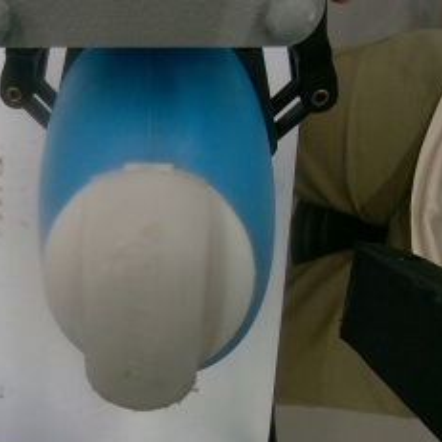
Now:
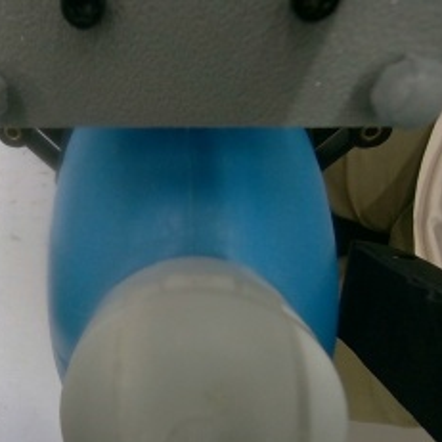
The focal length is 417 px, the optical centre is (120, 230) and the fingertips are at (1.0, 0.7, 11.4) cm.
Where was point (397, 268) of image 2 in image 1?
[382, 222]
